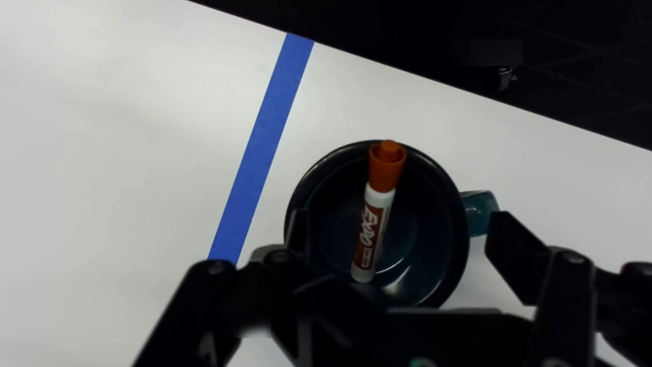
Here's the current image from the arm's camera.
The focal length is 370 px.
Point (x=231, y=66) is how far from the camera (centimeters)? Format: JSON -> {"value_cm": 30.5}
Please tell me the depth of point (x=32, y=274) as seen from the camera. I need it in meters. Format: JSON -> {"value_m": 0.303}
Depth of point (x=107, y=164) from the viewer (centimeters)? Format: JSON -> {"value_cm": 30.4}
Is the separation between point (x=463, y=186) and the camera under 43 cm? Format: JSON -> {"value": true}
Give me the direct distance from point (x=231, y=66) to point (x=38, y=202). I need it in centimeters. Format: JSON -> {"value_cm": 19.2}
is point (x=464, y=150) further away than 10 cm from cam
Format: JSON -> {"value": true}
